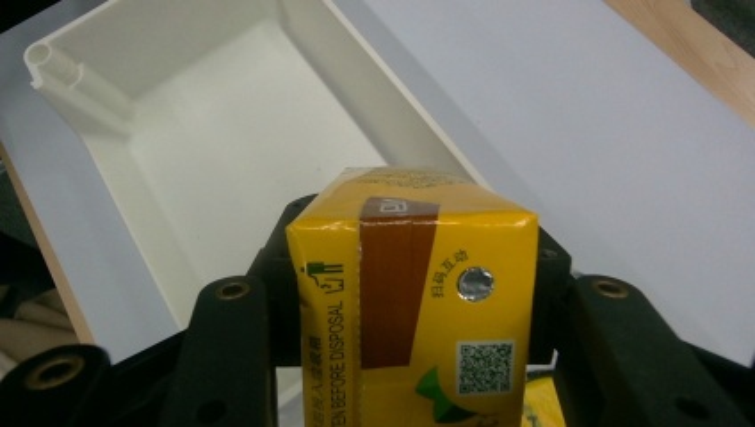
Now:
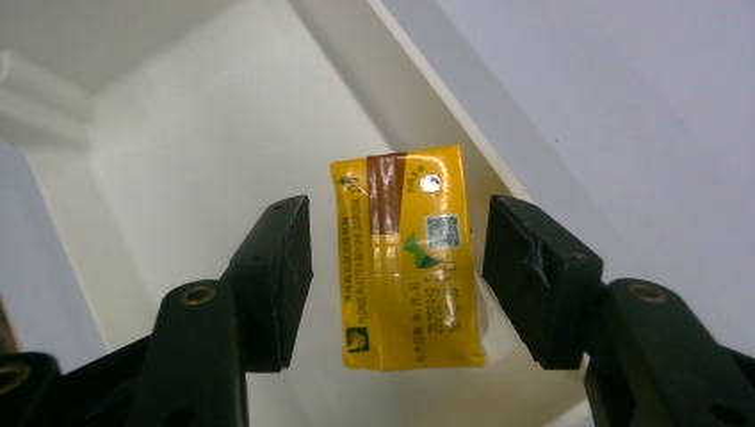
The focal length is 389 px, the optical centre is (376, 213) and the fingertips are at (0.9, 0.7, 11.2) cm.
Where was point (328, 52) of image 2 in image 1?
[316, 68]
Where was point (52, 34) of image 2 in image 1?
[112, 51]
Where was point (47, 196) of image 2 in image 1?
[103, 171]
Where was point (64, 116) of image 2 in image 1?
[113, 113]
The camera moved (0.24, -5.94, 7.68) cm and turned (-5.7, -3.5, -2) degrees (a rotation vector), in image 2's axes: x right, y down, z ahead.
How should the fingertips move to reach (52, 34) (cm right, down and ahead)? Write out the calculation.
In image 1: (112, 51)
Lens distortion: small
Without the rotation = (112, 51) rotated by (5.7, 3.5, 2) degrees = (140, 2)
Parallax in x = 140 - 52 = 88 px
Pixels from centre = 140 - 376 = -236 px
Depth = (focal length * move right - pixels from centre * move ahead) / parallax = (389 * 0.24 - (-236) * 7.68) / 88 = (93.36 - (-1812.48)) / 88 = 1905.84 / 88 = 21.7 cm
Right of the camera ~ -18.3 cm
Down from the camera ~ -10.0 cm
From the fingertips = (right, down, depth) - fingertips = (-18.3, -10.0, 21.7) - (0.9, 0.7, 11.2) = (-19.2, -10.7, 10.5) cm
Between the fingers? no
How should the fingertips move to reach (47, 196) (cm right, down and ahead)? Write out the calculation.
In image 1: (103, 171)
Lens distortion: small
Without the rotation = (103, 171) rotated by (5.7, 3.5, 2) degrees = (135, 125)
Parallax in x = 135 - 47 = 88 px
Pixels from centre = 135 - 376 = -241 px
Depth = (focal length * move right - pixels from centre * move ahead) / parallax = (389 * 0.24 - (-241) * 7.68) / 88 = (93.36 - (-1850.88)) / 88 = 1944.24 / 88 = 22.1 cm
Right of the camera ~ -19.0 cm
Down from the camera ~ -0.9 cm
From the fingertips = (right, down, depth) - fingertips = (-19.0, -0.9, 22.1) - (0.9, 0.7, 11.2) = (-19.9, -1.6, 10.9) cm
Between the fingers? no
